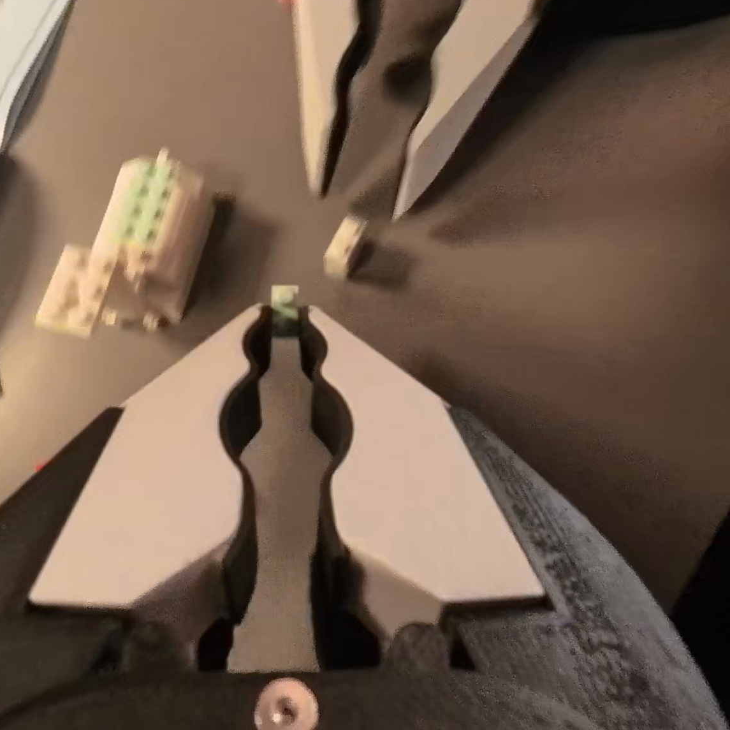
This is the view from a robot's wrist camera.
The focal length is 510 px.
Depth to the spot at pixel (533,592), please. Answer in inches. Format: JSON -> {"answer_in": 2.7}
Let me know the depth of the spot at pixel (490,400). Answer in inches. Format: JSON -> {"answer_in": 6.9}
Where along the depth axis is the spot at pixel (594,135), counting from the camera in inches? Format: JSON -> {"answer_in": 8.2}
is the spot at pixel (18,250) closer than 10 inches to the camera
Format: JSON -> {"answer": true}
